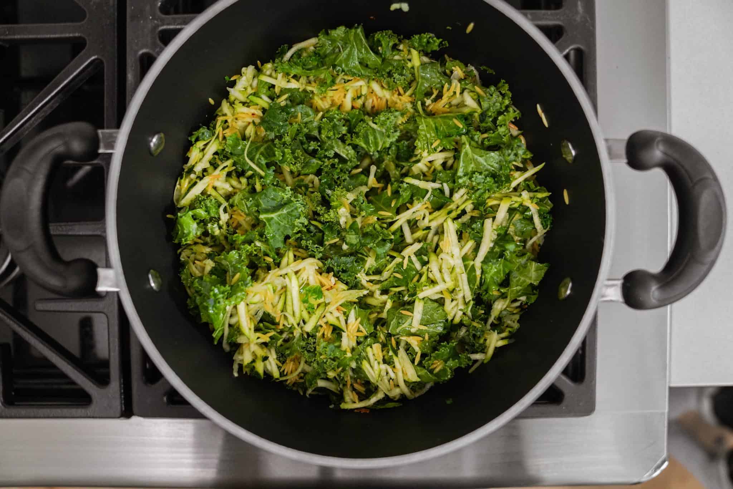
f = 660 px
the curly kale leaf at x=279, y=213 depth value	42.4 cm
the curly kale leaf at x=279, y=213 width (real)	3.1 cm
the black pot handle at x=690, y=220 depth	36.9 cm
